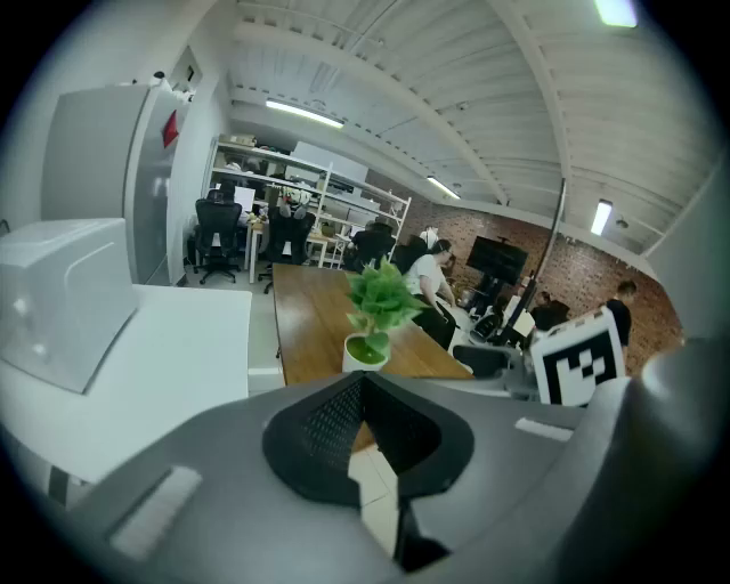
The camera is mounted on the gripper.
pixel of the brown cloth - No brown cloth visible
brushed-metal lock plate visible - No
camera range to point (x=453, y=175) - 3.42 m
